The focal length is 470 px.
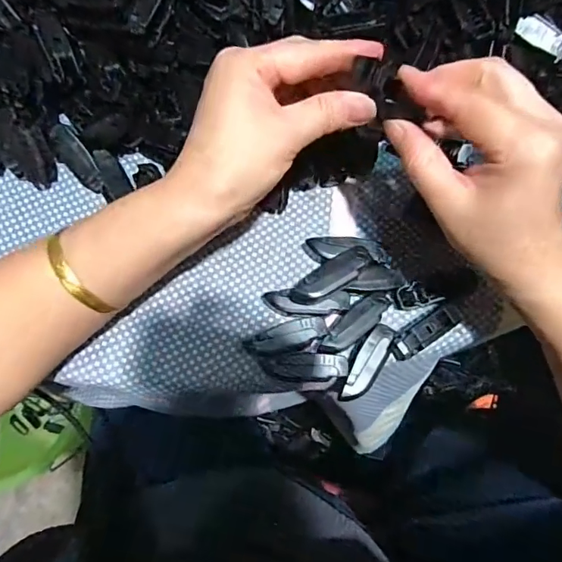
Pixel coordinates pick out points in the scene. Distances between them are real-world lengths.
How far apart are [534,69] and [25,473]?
86.7 cm

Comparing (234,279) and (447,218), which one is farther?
(234,279)

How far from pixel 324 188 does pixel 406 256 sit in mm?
76

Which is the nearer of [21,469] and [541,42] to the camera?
[541,42]

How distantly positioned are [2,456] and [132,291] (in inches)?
26.10

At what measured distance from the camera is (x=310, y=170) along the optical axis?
34.3 centimetres

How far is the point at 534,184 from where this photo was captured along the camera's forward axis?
0.683 feet

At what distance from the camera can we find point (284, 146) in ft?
0.761

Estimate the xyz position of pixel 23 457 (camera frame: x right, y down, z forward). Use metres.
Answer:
(-0.417, 0.286, 0.762)

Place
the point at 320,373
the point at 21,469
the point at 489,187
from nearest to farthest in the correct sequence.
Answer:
the point at 489,187 < the point at 320,373 < the point at 21,469

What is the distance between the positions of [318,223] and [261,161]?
116 mm

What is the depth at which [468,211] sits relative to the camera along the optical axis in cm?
22.8

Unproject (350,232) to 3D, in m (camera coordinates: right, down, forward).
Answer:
(0.049, -0.034, 0.336)

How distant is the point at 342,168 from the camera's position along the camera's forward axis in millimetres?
343

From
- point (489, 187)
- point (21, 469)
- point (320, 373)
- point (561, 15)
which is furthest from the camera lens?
point (21, 469)

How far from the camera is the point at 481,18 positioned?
12.66 inches

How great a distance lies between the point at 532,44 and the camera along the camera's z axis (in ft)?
1.101

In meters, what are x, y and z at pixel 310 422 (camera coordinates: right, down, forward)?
(0.053, 0.253, 0.842)

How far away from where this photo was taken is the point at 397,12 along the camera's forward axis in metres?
0.303

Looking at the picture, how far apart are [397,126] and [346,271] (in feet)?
0.302

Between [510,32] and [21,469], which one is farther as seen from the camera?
[21,469]

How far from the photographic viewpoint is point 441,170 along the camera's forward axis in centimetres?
23.5
